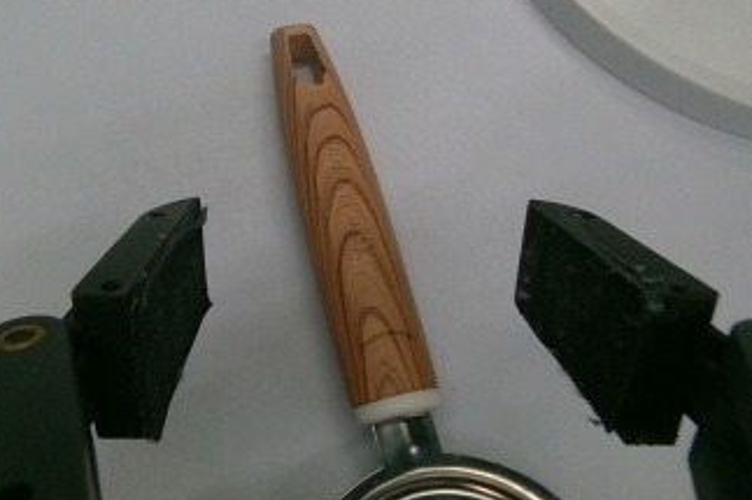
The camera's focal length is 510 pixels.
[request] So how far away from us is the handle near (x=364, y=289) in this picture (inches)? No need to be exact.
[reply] 5 in.
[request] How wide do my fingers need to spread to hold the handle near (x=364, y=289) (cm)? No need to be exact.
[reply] It's about 2 cm across.
